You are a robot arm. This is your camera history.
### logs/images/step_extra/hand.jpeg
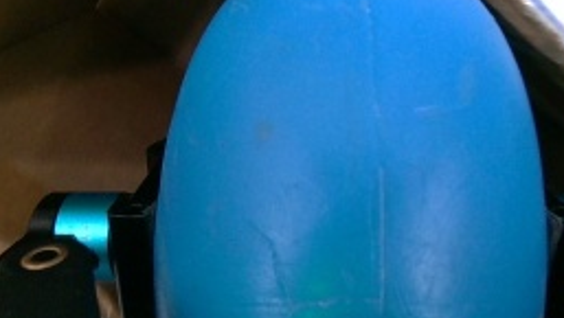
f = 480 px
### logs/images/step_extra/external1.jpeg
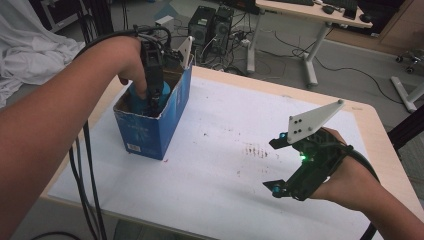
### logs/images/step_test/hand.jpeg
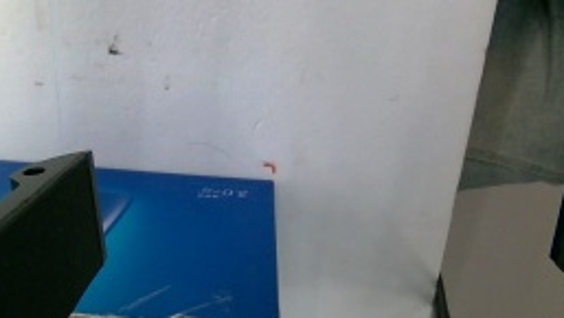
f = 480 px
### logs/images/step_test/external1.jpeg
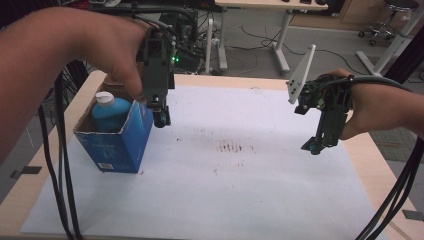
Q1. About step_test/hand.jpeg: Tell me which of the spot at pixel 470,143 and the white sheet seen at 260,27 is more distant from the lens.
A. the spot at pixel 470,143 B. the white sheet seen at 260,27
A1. A

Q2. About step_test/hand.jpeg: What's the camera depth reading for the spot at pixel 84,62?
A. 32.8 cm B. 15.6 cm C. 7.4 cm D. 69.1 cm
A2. A

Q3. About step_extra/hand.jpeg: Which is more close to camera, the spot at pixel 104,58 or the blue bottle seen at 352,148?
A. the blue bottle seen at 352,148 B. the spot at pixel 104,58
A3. A

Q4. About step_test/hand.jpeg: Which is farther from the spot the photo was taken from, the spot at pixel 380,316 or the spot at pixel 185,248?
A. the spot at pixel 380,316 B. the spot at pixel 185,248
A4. A

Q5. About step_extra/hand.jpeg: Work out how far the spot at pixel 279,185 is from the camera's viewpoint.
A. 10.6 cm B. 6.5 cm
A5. B

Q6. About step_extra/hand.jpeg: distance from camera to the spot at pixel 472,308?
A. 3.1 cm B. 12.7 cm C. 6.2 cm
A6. C

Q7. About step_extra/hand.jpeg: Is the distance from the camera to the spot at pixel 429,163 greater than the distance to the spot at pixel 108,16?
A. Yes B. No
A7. B

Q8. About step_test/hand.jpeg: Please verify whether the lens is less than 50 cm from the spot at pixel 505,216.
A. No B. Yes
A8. A

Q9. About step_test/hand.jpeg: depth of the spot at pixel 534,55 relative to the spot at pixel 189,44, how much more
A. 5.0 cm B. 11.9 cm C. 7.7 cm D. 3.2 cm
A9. B

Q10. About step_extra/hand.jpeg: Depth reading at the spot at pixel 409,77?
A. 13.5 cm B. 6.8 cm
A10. B

